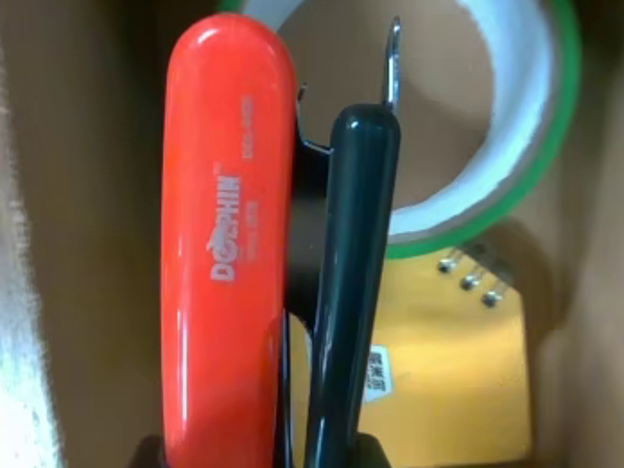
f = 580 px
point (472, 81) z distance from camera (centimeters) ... 19
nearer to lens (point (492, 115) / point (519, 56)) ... point (519, 56)
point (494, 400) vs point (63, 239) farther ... point (494, 400)
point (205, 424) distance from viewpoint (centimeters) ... 8
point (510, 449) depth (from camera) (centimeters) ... 20
